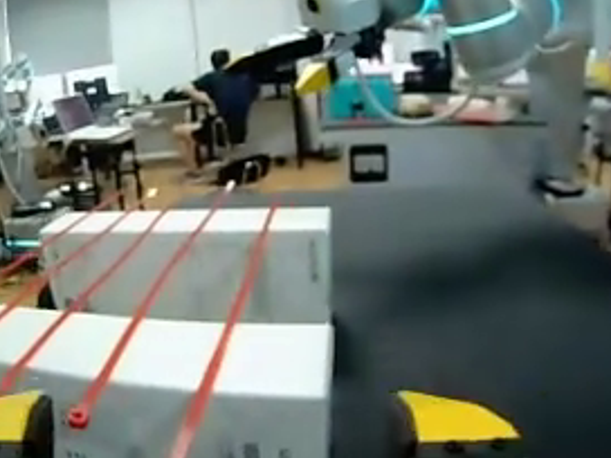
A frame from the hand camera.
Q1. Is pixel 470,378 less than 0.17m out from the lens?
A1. nope

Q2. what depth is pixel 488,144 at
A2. 1.83m

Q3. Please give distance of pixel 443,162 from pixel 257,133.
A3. 3.36m

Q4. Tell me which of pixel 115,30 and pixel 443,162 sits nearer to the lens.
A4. pixel 443,162

